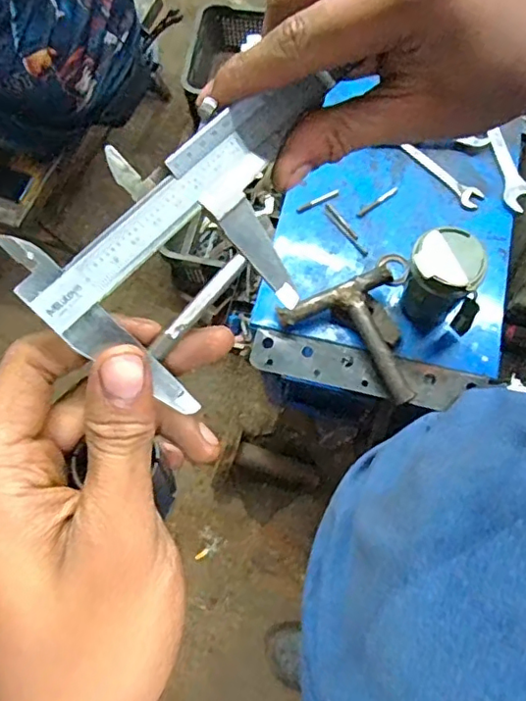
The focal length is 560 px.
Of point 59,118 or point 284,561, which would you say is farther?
point 284,561

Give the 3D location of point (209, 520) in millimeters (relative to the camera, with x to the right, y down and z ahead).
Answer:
(-123, 392, 1372)

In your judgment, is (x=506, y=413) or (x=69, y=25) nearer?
(x=506, y=413)

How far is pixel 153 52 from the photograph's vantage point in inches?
50.94

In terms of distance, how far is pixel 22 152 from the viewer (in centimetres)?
126.0

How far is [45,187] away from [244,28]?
78.2 centimetres

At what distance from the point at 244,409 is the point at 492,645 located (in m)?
1.204

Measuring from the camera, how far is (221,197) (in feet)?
0.653

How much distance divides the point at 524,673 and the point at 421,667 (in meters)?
0.058

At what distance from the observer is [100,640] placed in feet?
0.532

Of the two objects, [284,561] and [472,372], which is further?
[284,561]

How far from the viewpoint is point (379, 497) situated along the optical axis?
40.9 cm

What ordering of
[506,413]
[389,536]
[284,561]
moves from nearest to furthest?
[389,536]
[506,413]
[284,561]

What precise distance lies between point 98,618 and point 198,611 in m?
1.207

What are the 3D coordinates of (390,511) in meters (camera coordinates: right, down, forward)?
(0.082, 0.102, 0.373)

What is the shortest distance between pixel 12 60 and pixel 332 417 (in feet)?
3.339

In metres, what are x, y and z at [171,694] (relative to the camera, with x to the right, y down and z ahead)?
(-0.179, 0.676, 1.203)

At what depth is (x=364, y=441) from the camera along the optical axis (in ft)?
4.445

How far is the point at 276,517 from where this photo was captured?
1354 millimetres

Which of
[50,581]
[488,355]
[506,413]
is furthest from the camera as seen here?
[488,355]

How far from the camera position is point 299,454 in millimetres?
1395

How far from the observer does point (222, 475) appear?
1308 mm

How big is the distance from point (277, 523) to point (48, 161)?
0.985 metres
